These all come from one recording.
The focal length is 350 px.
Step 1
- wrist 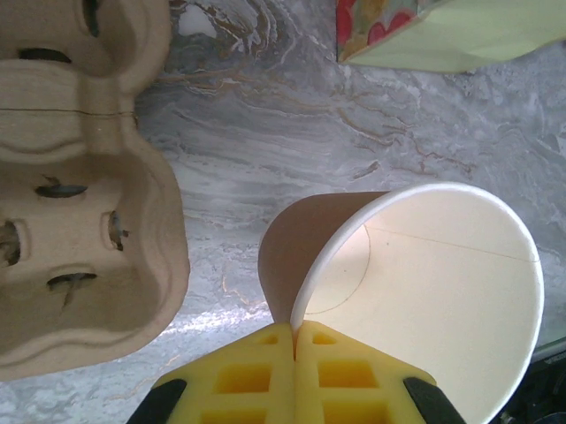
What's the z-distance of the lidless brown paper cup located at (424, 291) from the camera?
5.8 inches
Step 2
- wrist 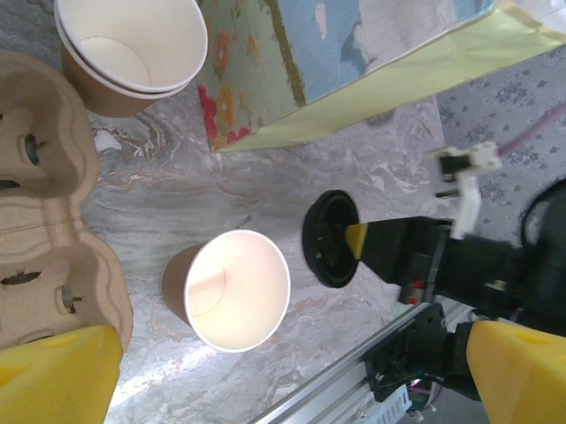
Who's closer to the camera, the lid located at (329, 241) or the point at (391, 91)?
The point at (391, 91)
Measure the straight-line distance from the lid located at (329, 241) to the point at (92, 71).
8.6 inches
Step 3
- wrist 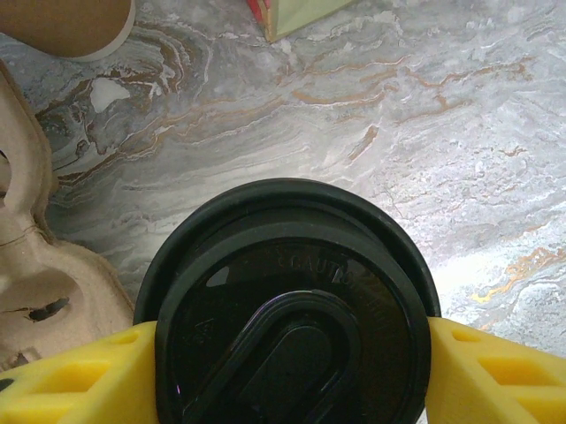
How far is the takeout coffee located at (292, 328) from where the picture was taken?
3.2 inches
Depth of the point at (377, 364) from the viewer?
3.4 inches
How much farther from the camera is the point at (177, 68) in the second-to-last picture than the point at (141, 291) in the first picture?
3.4 inches
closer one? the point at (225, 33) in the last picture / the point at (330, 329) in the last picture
The point at (330, 329) in the last picture
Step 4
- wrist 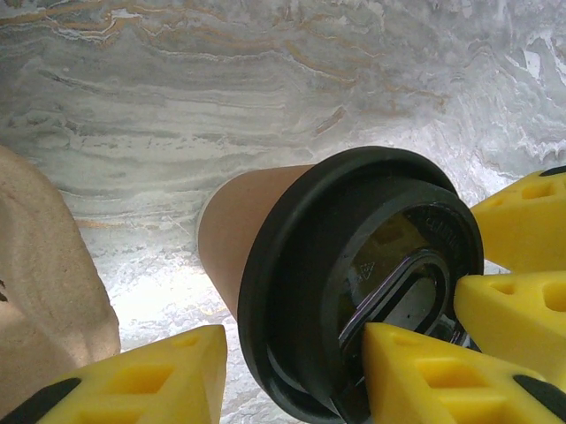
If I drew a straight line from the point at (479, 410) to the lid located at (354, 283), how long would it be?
1.5 inches
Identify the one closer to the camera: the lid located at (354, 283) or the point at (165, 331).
The lid located at (354, 283)
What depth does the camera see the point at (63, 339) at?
3.9 inches
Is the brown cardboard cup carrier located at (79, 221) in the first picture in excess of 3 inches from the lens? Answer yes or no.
Yes
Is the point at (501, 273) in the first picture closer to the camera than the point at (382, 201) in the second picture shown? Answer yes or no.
Yes
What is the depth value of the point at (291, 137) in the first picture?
9.2 inches
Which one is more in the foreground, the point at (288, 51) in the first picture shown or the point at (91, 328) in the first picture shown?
The point at (91, 328) in the first picture shown
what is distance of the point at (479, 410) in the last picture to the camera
2.3 inches
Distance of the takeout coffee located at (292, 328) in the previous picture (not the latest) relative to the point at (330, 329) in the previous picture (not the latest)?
0.4 inches
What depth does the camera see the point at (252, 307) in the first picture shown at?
9.2 inches
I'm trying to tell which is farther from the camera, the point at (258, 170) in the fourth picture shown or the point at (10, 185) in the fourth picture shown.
The point at (258, 170) in the fourth picture shown
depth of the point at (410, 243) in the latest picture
3.8 inches
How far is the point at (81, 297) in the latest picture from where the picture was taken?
3.9 inches
